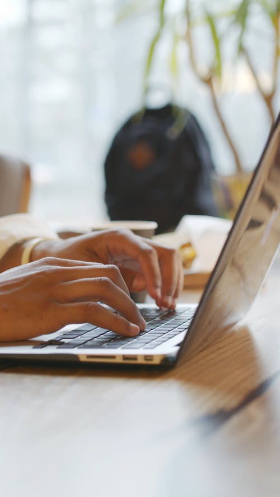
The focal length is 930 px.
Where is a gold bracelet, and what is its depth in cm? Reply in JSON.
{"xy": [30, 249], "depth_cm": 125.6}
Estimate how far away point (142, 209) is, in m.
2.440
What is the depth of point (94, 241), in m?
1.196
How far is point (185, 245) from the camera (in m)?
1.465
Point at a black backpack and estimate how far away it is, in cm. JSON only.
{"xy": [159, 169], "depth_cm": 251.4}
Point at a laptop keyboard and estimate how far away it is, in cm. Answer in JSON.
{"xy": [144, 339], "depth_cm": 91.1}
